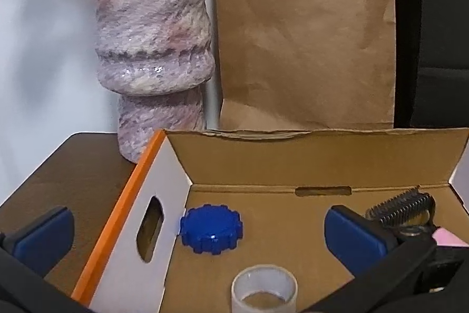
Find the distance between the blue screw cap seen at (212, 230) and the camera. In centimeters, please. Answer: 31.3
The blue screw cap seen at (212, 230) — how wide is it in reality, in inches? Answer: 2.1
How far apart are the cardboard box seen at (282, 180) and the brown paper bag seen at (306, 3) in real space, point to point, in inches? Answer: 7.3
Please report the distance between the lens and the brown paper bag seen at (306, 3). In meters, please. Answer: 0.399
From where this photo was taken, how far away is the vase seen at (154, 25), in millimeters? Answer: 374
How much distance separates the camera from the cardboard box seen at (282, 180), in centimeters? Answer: 38.5
